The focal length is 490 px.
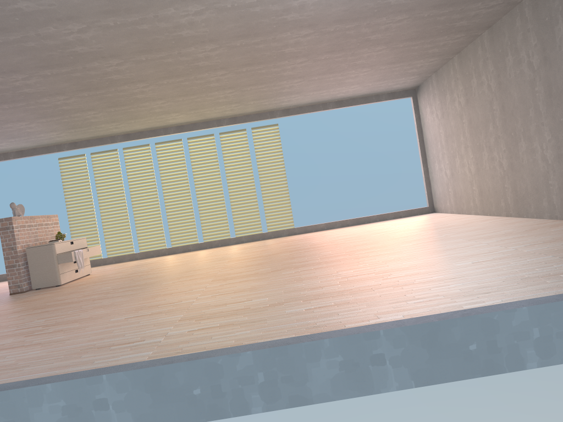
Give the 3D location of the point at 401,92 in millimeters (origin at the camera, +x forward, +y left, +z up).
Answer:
(9590, -2363, 2330)

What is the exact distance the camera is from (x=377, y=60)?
22.9 ft

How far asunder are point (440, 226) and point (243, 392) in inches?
215

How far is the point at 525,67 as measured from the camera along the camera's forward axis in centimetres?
557

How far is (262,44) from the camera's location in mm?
5516

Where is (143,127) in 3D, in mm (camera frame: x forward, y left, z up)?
(9167, 2600, 1566)

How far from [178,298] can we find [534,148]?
4359mm

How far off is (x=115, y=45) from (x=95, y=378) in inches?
153

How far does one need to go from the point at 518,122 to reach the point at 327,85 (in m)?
3.17

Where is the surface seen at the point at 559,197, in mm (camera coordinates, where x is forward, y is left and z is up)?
(5320, -3032, 147)

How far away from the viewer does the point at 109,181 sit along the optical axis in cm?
957

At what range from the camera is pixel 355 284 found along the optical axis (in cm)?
352

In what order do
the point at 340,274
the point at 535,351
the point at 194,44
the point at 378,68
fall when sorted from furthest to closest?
the point at 378,68, the point at 194,44, the point at 340,274, the point at 535,351

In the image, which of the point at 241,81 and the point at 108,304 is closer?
the point at 108,304

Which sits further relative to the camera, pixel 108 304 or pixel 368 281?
pixel 108 304

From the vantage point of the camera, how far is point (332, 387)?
6.02 ft

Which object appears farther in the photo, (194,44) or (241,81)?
(241,81)

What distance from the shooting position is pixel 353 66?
7099 millimetres

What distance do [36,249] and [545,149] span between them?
21.7 ft

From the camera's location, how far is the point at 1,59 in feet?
15.5

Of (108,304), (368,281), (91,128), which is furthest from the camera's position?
(91,128)

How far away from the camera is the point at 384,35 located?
590 cm

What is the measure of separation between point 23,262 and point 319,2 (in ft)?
17.2
